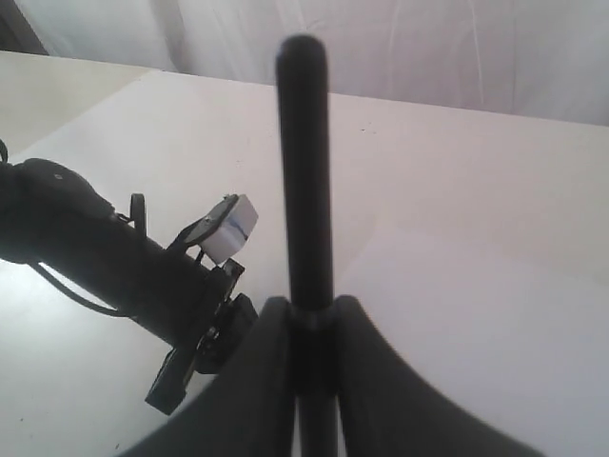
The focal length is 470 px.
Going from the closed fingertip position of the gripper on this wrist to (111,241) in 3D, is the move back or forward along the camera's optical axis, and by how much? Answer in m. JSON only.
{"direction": "forward", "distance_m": 0.210}

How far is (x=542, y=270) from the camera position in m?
0.41

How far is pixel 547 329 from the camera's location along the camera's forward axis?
368mm

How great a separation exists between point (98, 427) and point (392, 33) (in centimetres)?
63.6

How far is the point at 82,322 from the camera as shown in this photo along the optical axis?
0.51m

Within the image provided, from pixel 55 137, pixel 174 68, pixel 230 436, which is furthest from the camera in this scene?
pixel 174 68

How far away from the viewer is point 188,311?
340 millimetres

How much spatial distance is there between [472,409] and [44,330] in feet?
1.44

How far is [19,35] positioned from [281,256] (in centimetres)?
225.1

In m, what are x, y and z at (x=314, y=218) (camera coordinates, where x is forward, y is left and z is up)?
(0.093, -0.002, -0.002)

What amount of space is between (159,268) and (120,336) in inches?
7.26

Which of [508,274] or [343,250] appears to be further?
[343,250]

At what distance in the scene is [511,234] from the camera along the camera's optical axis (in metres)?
0.45

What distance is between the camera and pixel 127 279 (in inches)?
13.00

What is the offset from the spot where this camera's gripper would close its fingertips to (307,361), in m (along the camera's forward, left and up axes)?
(-0.017, 0.001, 0.000)

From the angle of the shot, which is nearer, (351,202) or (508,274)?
(508,274)

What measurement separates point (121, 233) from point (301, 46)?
28.8 cm

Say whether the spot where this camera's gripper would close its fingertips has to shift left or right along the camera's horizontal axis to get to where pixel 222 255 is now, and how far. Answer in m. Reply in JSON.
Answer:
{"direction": "left", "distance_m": 0.062}

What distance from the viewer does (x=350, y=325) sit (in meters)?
0.10

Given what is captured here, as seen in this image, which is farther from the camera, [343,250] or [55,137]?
[55,137]

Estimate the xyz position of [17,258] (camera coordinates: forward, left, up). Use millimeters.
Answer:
(317, 192, -34)

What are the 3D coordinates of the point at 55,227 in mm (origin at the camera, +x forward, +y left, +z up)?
(316, 166, -13)

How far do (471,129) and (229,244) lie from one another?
39.2 centimetres

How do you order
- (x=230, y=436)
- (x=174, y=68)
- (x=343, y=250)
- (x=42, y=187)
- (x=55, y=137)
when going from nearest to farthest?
1. (x=230, y=436)
2. (x=42, y=187)
3. (x=343, y=250)
4. (x=55, y=137)
5. (x=174, y=68)

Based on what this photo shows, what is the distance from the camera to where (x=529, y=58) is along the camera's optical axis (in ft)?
1.97

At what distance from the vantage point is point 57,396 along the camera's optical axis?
0.44 metres

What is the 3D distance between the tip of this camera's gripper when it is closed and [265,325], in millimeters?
23
